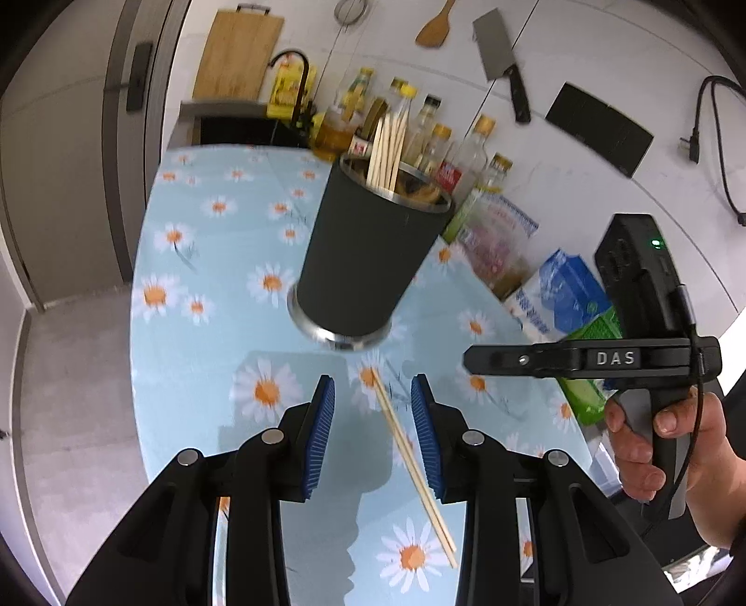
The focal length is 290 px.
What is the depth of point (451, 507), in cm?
20.5
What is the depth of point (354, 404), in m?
0.249
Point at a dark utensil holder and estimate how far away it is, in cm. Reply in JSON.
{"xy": [368, 251], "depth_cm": 21.3}
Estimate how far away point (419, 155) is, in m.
0.503
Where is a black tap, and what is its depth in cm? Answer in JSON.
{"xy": [301, 91], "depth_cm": 75.3}
